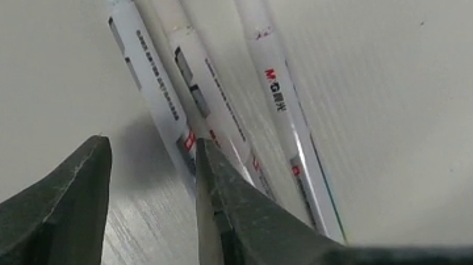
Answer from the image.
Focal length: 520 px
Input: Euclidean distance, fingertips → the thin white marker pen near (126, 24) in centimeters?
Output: 4.2
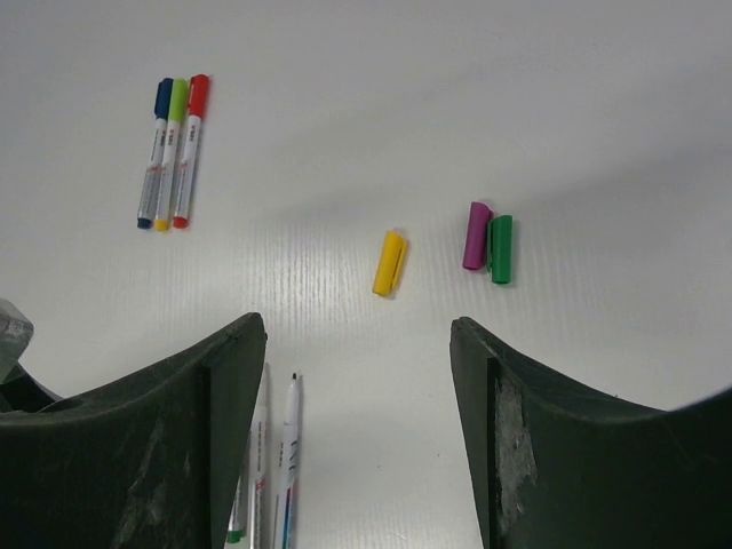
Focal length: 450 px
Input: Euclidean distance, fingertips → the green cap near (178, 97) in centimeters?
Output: 34.4
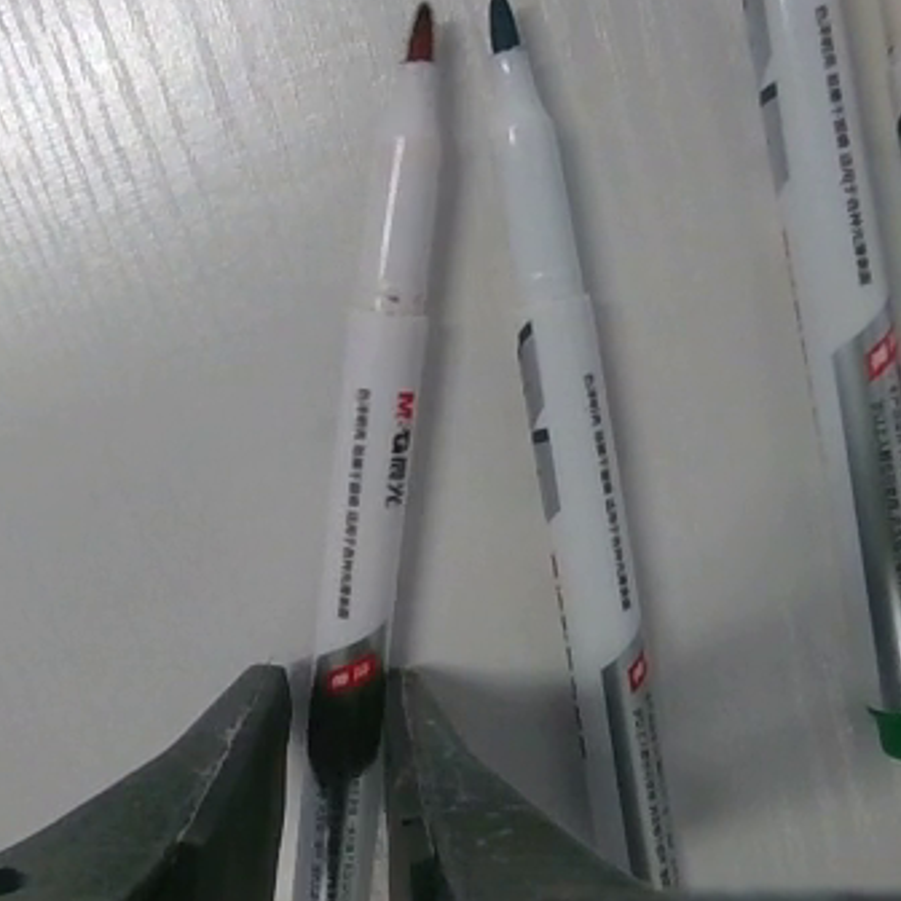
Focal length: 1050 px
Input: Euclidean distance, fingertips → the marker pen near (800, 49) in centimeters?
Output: 9.5
